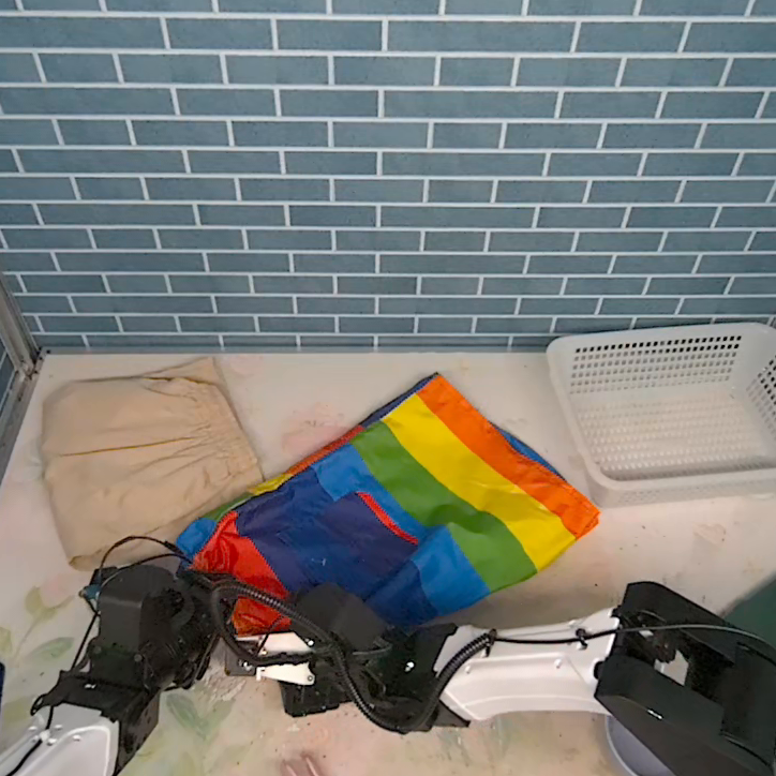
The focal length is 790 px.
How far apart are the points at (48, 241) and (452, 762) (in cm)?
87.8
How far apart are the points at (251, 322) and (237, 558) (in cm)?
44.0
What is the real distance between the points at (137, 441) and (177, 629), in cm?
37.8
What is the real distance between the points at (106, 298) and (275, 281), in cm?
26.2
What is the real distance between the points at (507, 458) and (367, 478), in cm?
19.6
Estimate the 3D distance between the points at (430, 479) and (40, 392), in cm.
60.7
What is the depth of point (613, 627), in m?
0.539
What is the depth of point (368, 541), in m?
0.997
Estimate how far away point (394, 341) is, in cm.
127.6
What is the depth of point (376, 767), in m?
0.847
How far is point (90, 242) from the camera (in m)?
1.126
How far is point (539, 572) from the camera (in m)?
0.974
